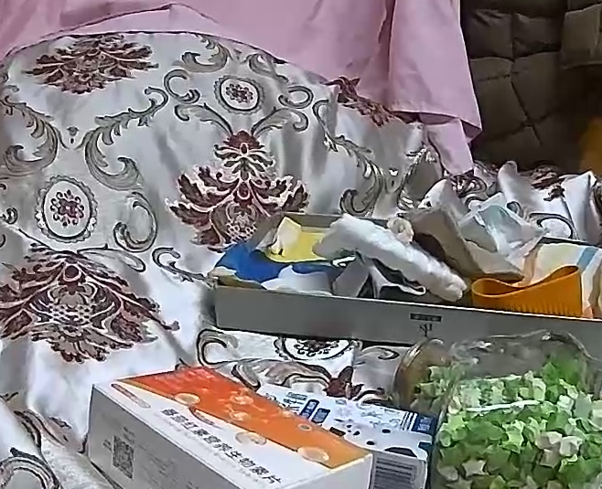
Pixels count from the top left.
Input: I'm trying to figure out if the spot at pixel (450, 330) or the spot at pixel (191, 372) is closer to the camera. Which?
Output: the spot at pixel (191, 372)
Input: For the log: distance between the spot at pixel (191, 372) and the spot at pixel (426, 236), in cm?
Output: approximately 27.5 centimeters
Input: Which one is more in the foreground, the spot at pixel (585, 424) or the spot at pixel (403, 60)?
Output: the spot at pixel (585, 424)
